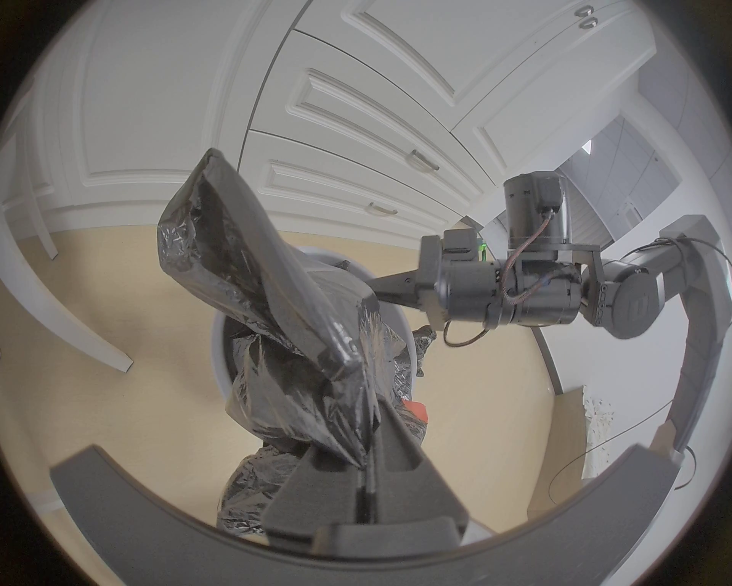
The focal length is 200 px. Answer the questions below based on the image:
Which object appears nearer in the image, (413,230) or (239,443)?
(239,443)

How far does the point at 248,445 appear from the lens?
0.256m

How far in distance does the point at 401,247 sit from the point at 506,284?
74.0 cm

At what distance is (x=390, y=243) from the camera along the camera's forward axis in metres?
0.789

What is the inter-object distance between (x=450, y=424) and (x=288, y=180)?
79.8cm

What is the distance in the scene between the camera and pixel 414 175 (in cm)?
48.3

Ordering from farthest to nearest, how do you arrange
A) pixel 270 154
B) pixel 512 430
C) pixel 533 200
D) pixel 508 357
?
pixel 508 357 → pixel 512 430 → pixel 270 154 → pixel 533 200

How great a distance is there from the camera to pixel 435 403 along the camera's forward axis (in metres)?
0.526

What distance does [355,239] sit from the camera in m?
0.688

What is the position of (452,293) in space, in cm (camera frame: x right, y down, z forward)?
(7.2, 0.1, 15.5)

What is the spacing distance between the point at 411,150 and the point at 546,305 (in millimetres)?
453

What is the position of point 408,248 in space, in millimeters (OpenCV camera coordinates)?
(201, -203, 880)

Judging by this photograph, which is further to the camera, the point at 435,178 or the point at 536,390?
the point at 536,390

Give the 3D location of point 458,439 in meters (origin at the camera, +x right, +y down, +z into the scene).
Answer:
(0.297, 0.465, 0.500)

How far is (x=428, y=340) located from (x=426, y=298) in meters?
0.290

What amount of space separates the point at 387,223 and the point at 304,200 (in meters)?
0.304

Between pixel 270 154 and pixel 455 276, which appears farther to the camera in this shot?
pixel 270 154

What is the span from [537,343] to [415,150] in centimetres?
215.3

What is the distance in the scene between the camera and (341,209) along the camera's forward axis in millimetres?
523

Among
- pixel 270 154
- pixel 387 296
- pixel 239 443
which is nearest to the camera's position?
pixel 387 296

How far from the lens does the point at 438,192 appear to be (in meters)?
0.577

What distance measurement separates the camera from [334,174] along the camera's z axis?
0.413m

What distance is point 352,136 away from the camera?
33.6 centimetres
